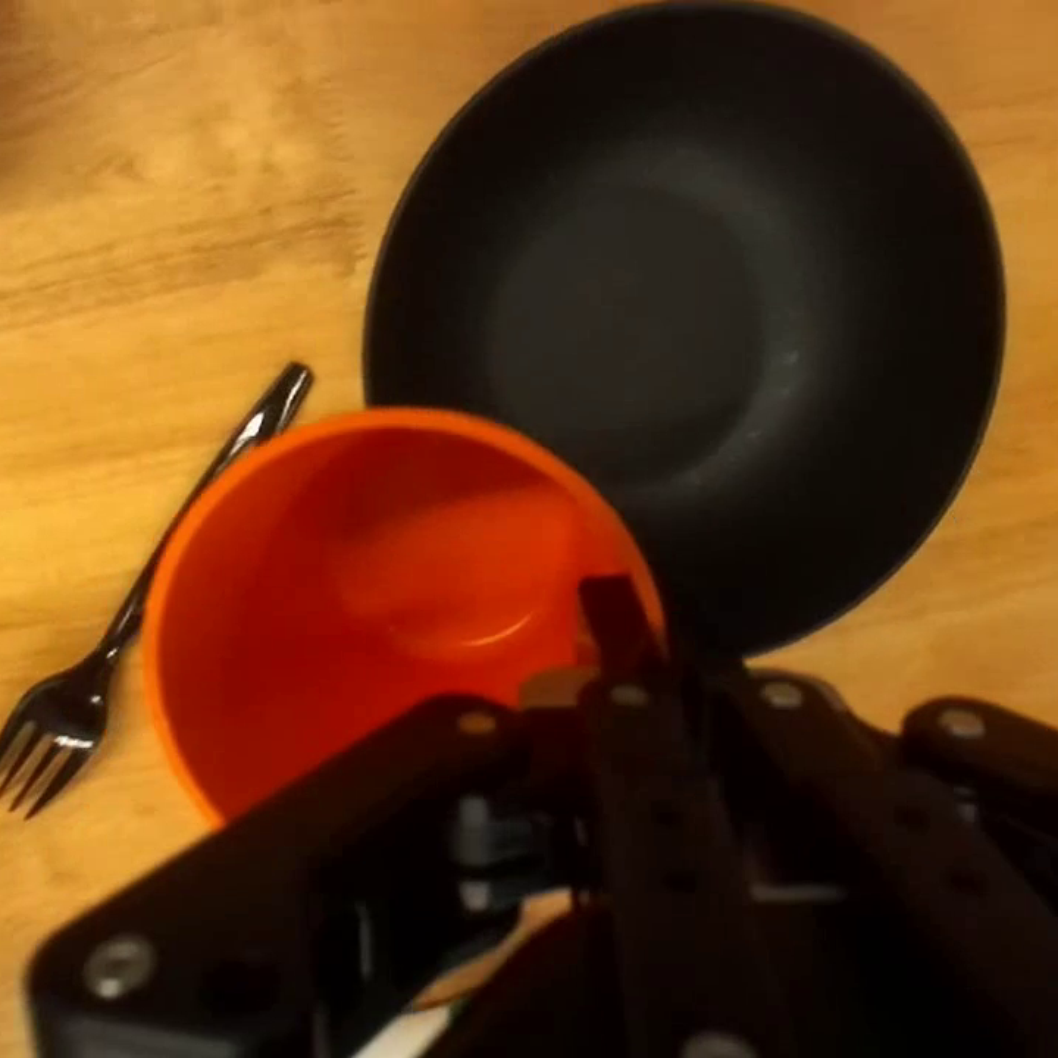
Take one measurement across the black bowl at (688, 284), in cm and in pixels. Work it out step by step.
Physical span ≈ 16.2 cm
Edge pixels: (463, 109), (963, 478)
Span in the image = √((963 - 463)² + (478 - 109)²) = 621 px
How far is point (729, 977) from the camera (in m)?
0.075
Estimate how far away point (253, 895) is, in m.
0.093
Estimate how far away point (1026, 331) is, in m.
0.353
